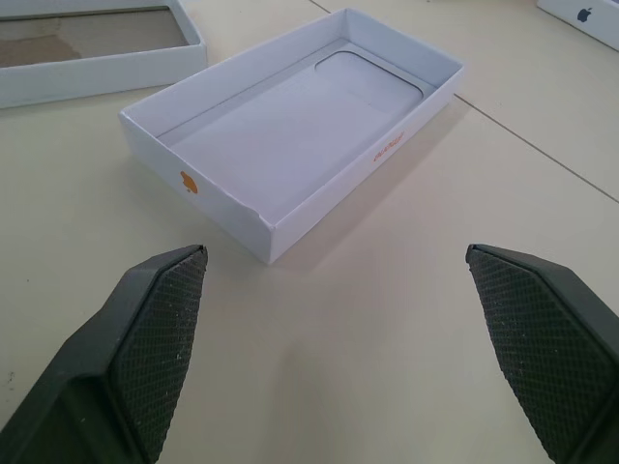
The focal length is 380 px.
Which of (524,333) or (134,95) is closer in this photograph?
(524,333)

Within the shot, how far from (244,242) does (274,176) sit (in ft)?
0.148

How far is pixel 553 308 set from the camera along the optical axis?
67 mm

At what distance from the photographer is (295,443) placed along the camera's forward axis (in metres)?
0.115

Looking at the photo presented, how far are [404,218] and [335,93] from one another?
4.16 inches

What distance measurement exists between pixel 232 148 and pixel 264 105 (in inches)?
1.71

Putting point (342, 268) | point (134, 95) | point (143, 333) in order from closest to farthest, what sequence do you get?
point (143, 333), point (342, 268), point (134, 95)

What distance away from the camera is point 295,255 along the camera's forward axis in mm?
162

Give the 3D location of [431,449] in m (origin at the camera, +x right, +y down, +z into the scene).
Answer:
(0.040, 0.068, 0.118)

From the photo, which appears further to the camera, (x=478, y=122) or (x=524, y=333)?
(x=478, y=122)

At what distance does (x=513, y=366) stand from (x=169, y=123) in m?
0.184

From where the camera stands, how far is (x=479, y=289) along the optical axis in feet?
0.317

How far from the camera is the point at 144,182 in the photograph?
17.5 cm

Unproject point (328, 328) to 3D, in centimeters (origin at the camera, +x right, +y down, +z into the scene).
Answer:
(0.9, 3.6, 14.3)

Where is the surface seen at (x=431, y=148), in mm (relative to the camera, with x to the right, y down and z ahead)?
(73, -48, 221)

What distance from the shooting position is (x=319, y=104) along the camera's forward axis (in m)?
0.234

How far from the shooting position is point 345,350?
138mm

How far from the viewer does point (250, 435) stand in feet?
0.368

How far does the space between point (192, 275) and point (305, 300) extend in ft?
0.219

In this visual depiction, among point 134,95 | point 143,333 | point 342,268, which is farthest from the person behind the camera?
point 134,95

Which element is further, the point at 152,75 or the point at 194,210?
the point at 152,75

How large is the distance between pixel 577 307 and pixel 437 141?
0.177 meters

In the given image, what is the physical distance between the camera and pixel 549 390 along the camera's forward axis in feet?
0.222
